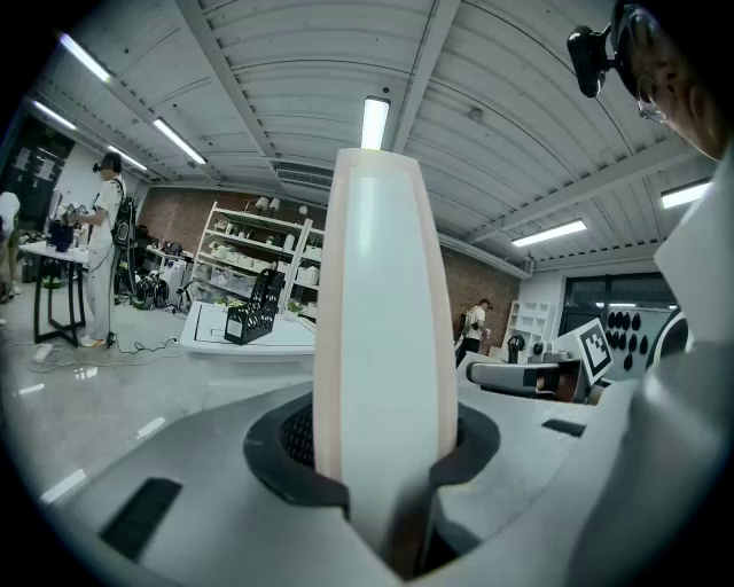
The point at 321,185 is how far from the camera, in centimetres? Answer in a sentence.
The range from the camera to the point at 321,185 is 258.1cm.
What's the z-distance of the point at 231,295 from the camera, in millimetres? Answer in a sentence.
The point at 231,295 lies at roughly 2600mm from the camera.
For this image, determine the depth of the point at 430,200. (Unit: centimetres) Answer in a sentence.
The depth of the point at 430,200 is 266.5cm.
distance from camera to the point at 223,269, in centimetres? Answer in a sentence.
Along the camera's viewing axis, the point at 223,269 is 242.9cm out.
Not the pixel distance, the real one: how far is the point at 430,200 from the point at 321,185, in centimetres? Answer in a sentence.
The straight-line distance between the point at 430,200 and the point at 321,185 is 185.9cm.
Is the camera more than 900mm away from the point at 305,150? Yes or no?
yes
